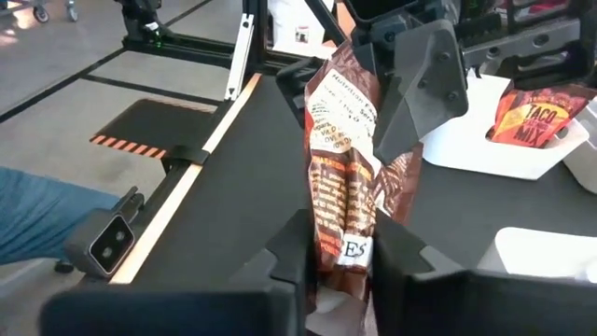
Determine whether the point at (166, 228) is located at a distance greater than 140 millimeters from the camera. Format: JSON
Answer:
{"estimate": true}
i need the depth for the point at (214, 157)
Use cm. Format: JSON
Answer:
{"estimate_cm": 41.1}
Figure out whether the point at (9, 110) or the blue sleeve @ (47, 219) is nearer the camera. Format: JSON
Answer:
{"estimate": "blue sleeve @ (47, 219)"}
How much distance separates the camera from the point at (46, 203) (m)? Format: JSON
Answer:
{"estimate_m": 0.657}
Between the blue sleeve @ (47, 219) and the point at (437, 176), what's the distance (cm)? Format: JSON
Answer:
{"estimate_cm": 79.2}
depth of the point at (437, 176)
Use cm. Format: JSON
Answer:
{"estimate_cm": 42.2}
